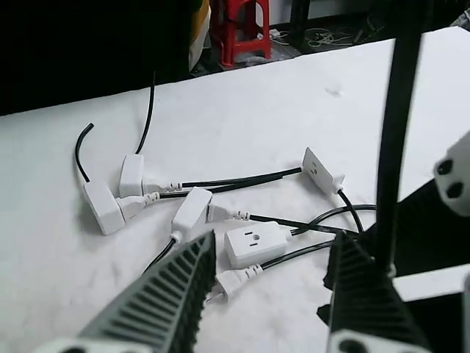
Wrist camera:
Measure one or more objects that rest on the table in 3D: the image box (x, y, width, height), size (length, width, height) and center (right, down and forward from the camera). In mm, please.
- white power socket: [83, 180, 43, 55]; [48, 21, 30]; [-121, 30, 310] mm

